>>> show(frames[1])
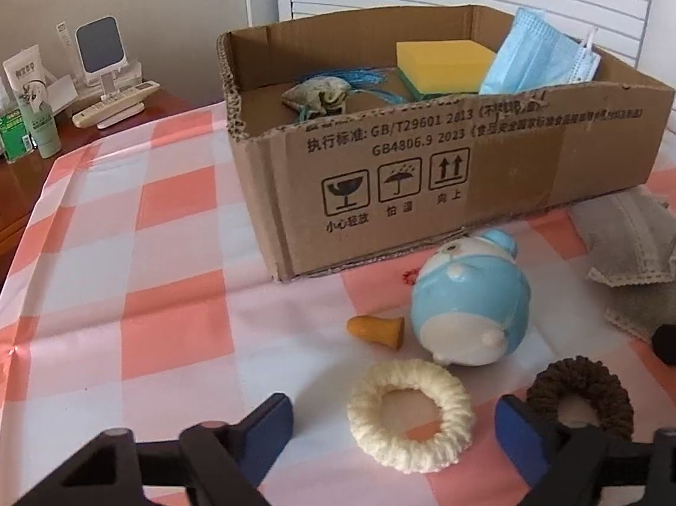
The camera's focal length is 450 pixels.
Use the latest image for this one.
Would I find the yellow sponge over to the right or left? Right
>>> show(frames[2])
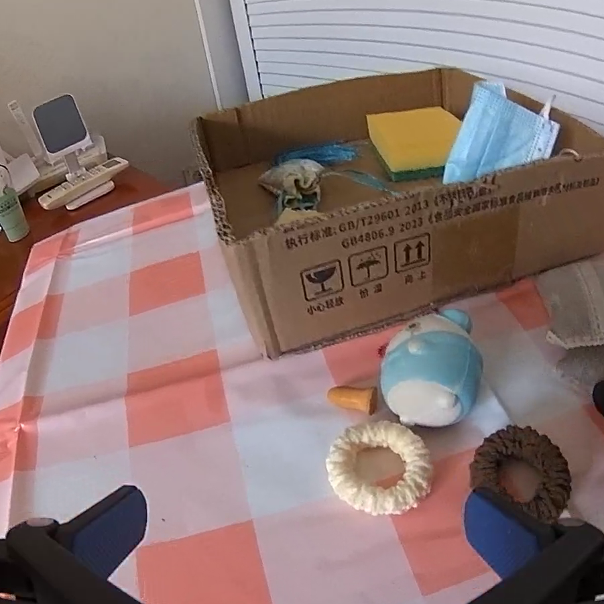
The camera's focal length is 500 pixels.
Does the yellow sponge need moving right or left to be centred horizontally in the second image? Left
